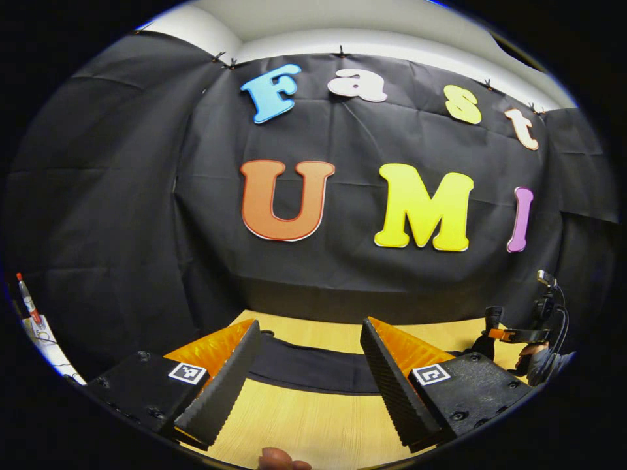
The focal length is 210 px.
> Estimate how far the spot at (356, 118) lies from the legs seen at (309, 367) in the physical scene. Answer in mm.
Close to 973 mm.
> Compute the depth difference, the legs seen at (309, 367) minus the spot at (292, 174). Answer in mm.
Close to -176 mm.
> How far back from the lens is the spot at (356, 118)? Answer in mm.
Close to 643 mm.
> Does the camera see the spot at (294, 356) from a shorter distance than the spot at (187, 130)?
yes
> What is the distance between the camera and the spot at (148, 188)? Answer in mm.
Maybe 591 mm.
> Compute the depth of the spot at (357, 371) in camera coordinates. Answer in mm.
It's roughly 506 mm from the lens.
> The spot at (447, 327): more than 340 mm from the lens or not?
yes
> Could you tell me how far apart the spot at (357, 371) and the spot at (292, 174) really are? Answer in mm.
About 771 mm.
